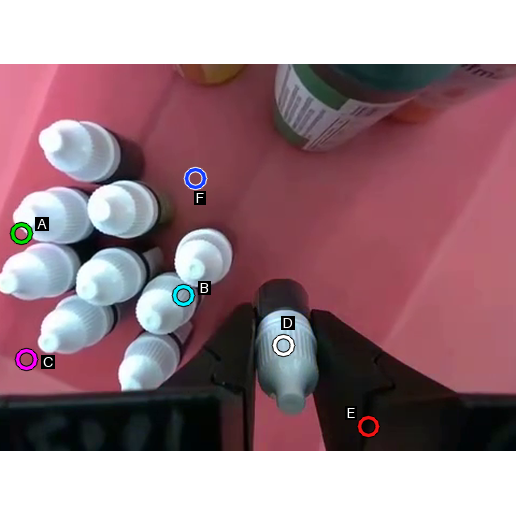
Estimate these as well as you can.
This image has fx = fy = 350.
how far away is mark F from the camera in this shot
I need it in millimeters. 147 millimetres
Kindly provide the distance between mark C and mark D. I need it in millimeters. 127 millimetres
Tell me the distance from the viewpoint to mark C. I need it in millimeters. 146 millimetres
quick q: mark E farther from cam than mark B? no
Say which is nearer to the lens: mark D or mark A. mark D
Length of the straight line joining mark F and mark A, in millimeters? 75 millimetres
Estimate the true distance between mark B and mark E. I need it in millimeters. 75 millimetres
